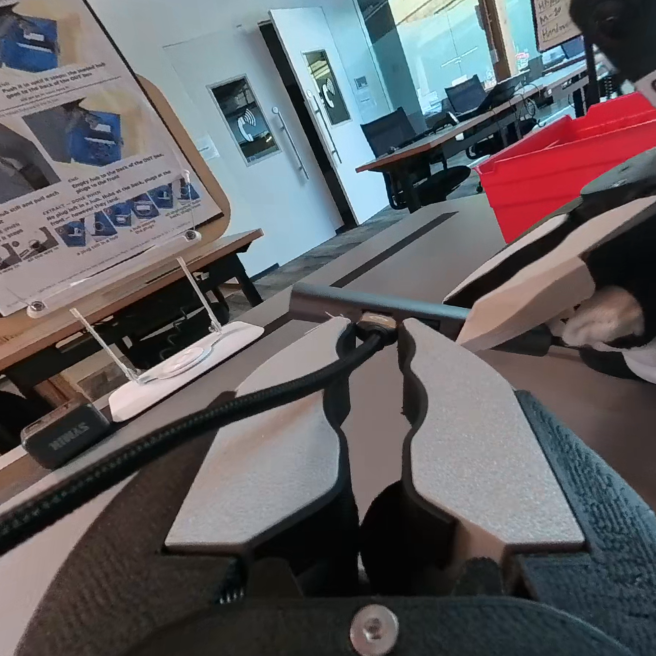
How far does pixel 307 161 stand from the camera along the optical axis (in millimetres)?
5222

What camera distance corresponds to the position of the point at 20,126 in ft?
1.773

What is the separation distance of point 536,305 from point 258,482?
11.5cm

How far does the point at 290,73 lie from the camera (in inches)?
197.16

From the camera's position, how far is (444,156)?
241.3cm

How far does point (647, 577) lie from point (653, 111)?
59.5 cm

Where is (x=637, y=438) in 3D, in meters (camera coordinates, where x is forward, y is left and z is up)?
(0.182, -0.158, -0.056)

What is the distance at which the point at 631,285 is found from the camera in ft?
0.436

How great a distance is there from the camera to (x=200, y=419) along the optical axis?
79mm

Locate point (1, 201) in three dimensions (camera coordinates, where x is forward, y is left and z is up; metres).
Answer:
(0.526, 0.364, 0.141)

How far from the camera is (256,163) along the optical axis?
16.162ft

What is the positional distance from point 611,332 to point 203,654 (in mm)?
152

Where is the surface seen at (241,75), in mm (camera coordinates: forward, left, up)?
(4759, 870, 2729)

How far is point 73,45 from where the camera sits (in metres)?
0.567

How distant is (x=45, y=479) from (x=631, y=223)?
1.912ft

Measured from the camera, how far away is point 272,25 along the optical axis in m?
4.838
